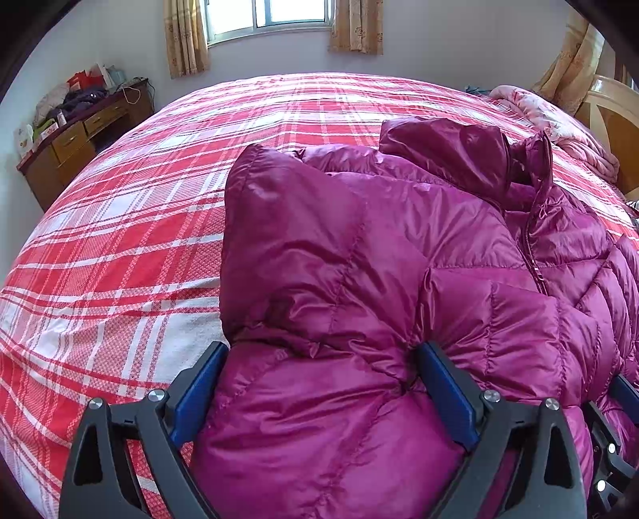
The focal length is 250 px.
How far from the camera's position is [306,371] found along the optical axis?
83 millimetres

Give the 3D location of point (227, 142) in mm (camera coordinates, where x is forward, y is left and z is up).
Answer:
(267, 121, 170)

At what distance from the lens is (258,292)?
0.292 feet

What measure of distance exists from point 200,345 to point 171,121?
0.565m

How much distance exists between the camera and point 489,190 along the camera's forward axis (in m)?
0.150

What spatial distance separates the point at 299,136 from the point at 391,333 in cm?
25.4

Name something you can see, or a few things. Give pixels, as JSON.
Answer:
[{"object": "wooden desk", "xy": [80, 135]}]

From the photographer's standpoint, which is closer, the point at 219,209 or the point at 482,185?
the point at 482,185

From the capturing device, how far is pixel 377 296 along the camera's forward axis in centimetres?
9.3

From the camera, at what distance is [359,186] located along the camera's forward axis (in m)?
0.133

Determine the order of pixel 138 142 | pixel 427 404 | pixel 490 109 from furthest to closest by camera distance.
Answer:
pixel 490 109 > pixel 138 142 > pixel 427 404

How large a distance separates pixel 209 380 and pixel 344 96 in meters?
0.538

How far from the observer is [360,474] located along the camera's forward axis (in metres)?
0.062

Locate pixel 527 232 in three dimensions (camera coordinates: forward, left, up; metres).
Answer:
(0.143, -0.165, 0.034)

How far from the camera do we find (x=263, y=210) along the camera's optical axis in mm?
89

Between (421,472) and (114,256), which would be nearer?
(421,472)

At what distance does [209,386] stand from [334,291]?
0.062 m

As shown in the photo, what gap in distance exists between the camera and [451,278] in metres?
0.106
